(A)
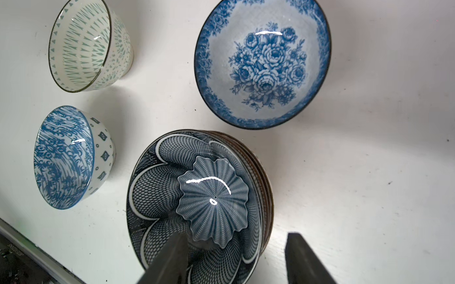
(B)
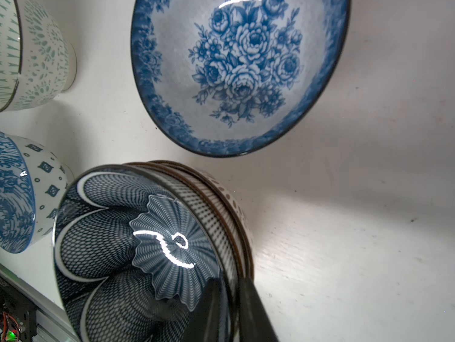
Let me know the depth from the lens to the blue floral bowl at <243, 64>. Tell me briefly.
Somewhere near 14.4cm.
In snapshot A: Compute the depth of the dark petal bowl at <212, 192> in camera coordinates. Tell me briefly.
20.2cm from the camera.
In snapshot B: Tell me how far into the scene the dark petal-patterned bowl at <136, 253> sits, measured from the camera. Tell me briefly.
It's 14.7cm away.
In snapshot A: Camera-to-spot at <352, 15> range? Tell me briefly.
19.3cm from the camera.
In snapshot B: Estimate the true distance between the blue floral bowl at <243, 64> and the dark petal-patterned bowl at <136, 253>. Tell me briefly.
Roughly 14.8cm.
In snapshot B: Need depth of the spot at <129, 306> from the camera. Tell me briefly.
Depth: 13.1cm.
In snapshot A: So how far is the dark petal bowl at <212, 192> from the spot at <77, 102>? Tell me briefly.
Roughly 29.1cm.
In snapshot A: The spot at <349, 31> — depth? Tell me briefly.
About 19.5cm from the camera.
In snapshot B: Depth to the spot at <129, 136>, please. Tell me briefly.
About 20.2cm.
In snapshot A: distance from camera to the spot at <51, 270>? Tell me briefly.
37.4cm from the camera.
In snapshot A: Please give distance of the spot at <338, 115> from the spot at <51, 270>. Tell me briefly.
Around 46.9cm.
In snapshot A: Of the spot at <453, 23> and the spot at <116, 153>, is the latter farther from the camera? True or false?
True.
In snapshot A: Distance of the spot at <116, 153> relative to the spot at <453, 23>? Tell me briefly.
Best guess: 38.2cm.
